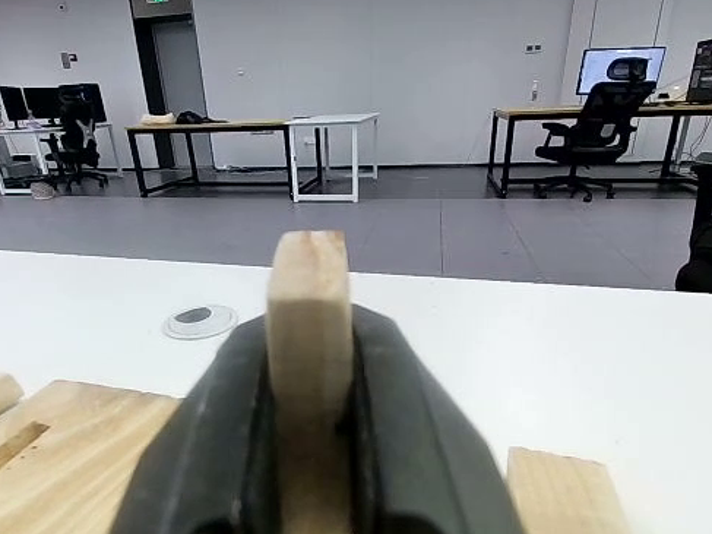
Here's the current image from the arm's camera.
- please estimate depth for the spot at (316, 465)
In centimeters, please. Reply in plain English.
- The depth of the spot at (316, 465) is 7.0 cm.
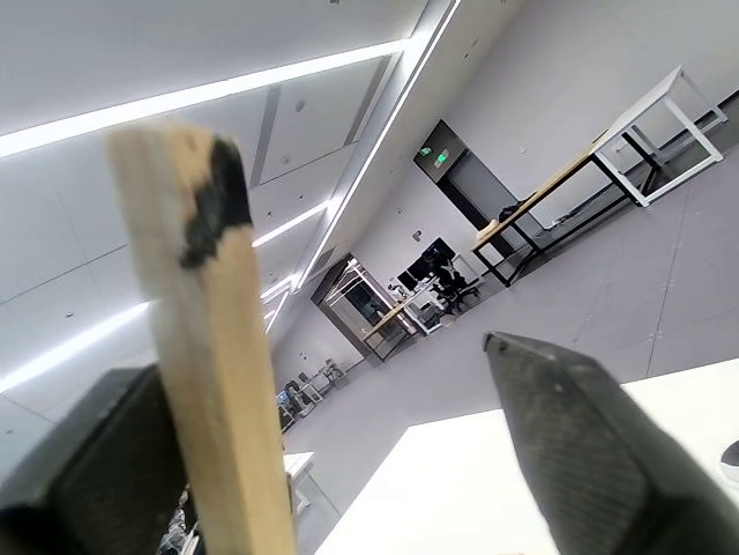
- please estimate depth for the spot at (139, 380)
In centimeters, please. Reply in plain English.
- The depth of the spot at (139, 380) is 6.4 cm.
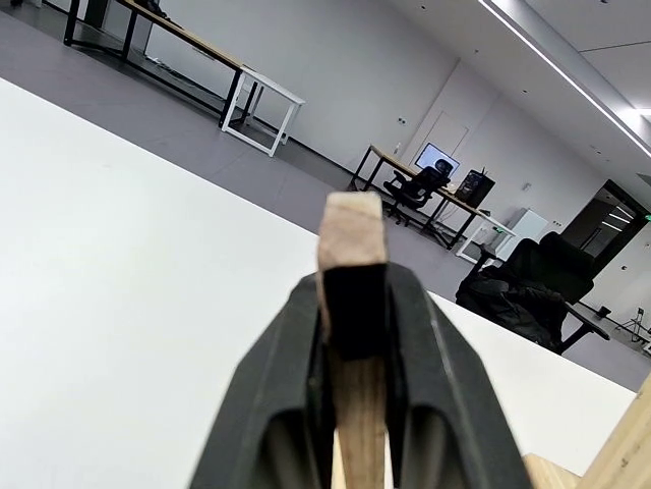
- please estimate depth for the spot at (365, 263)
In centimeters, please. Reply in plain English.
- The depth of the spot at (365, 263) is 6.1 cm.
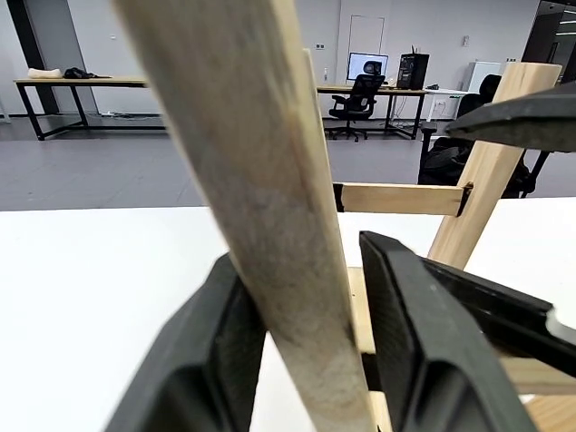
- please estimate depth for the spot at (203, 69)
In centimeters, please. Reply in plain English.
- The depth of the spot at (203, 69) is 4.8 cm.
